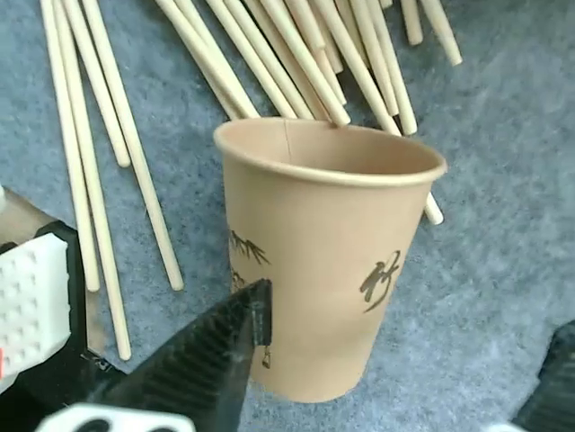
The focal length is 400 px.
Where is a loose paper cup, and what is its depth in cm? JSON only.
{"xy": [323, 271], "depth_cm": 12.2}
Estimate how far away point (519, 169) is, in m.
0.169
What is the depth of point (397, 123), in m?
0.169
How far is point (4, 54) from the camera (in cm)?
17.8
